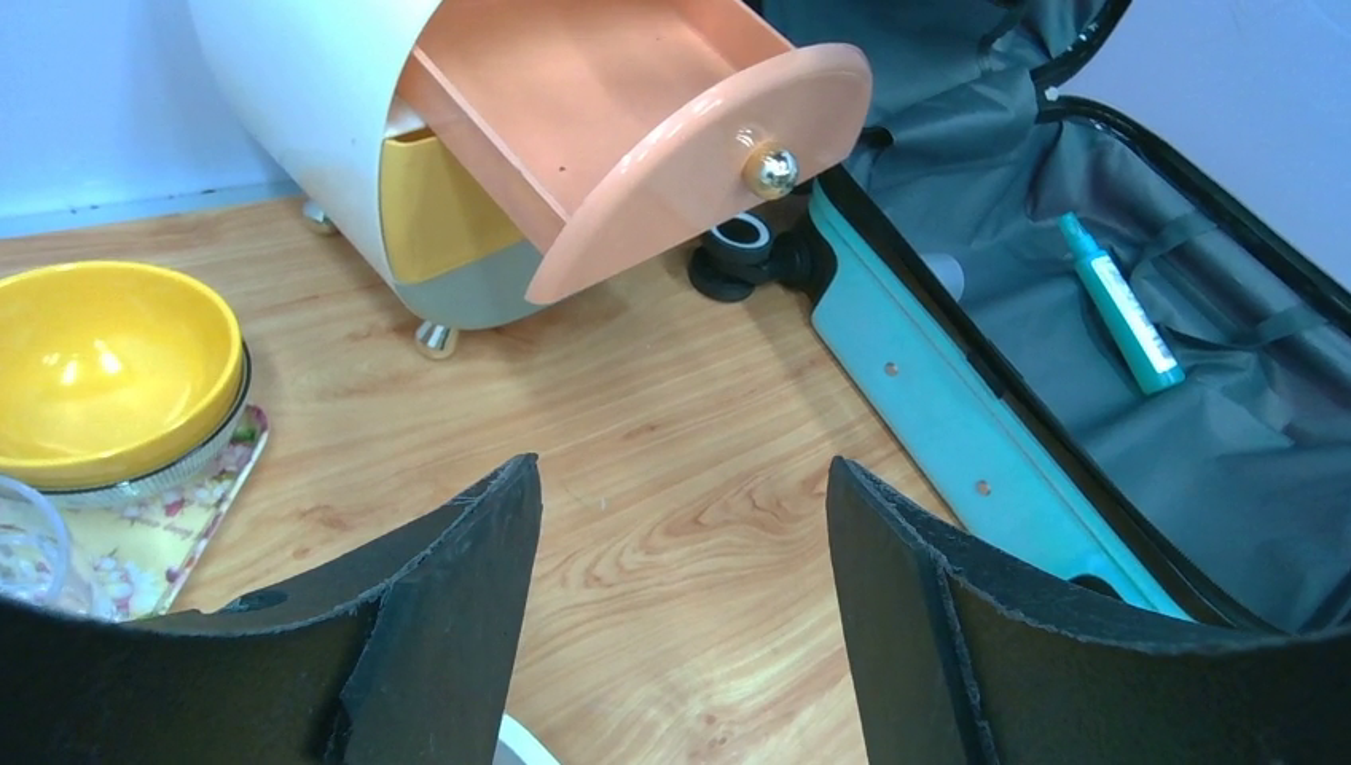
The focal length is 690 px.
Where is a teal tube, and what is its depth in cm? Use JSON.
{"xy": [1120, 303], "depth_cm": 59.9}
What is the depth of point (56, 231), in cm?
40.9
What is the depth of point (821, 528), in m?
0.433
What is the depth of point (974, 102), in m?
0.573
